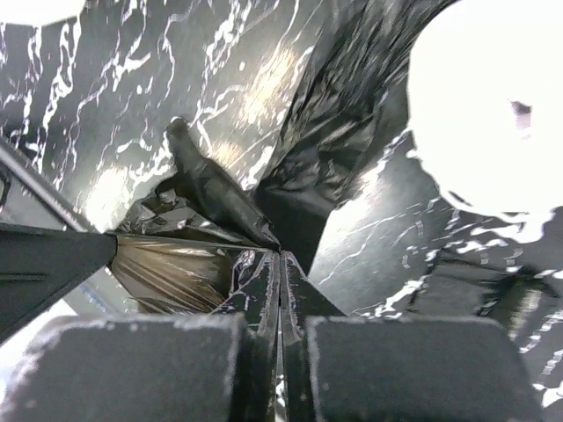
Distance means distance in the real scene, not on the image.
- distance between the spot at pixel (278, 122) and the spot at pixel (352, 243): 138 millimetres.
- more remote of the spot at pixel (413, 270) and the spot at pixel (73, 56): The spot at pixel (73, 56).
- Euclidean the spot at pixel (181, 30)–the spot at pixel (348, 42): 166 millimetres.
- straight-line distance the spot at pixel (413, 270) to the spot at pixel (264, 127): 199 millimetres.
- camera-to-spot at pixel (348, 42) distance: 288 millimetres.
